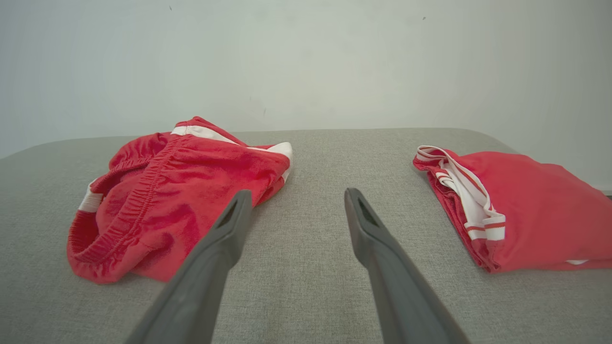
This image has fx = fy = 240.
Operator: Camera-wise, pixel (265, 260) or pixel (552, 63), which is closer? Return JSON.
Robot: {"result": "pixel (265, 260)"}
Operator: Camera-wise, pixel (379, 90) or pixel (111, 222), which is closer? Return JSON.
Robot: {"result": "pixel (111, 222)"}
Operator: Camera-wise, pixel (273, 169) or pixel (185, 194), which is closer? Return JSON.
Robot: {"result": "pixel (185, 194)"}
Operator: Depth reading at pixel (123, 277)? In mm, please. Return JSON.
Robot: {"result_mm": 201}
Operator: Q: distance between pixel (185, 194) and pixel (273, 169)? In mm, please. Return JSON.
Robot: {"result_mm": 86}
